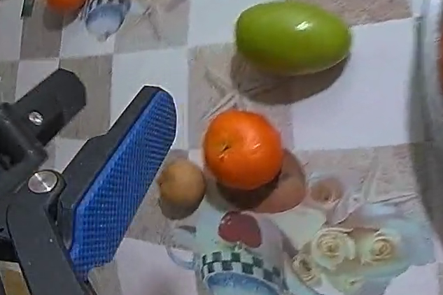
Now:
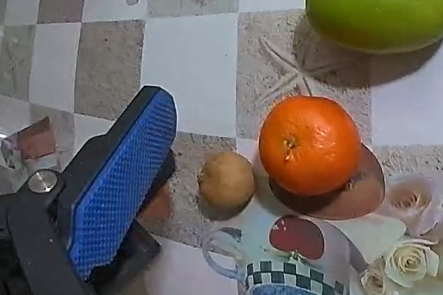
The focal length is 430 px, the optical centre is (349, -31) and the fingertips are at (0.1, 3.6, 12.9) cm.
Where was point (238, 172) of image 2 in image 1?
[189, 174]
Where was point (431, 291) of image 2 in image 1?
[351, 273]
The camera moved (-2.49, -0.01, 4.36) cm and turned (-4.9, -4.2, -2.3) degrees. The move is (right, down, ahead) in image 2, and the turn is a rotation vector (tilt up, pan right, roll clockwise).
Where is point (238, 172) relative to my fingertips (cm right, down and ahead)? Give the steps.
Same point in image 1: (189, 174)
Lens distortion: too large to triangulate
Depth ≈ 16.1 cm
Right of the camera ≈ -4.6 cm
Down from the camera ≈ 8.5 cm
From the fingertips = (right, down, depth) − fingertips = (-4.6, 8.5, 16.1) − (0.1, 3.6, 12.9) = (-4.7, 4.9, 3.2) cm
Is that point where the fingertips would close? no
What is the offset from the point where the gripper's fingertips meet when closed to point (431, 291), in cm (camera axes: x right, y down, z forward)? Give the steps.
Same point in image 1: (351, 273)
Lens distortion: too large to triangulate
Depth ≈ 13.5 cm
Right of the camera ≈ 3.3 cm
Down from the camera ≈ 13.0 cm
From the fingertips = (right, down, depth) − fingertips = (3.3, 13.0, 13.5) − (0.1, 3.6, 12.9) = (3.2, 9.4, 0.6) cm
Is that point where the fingertips would close? no
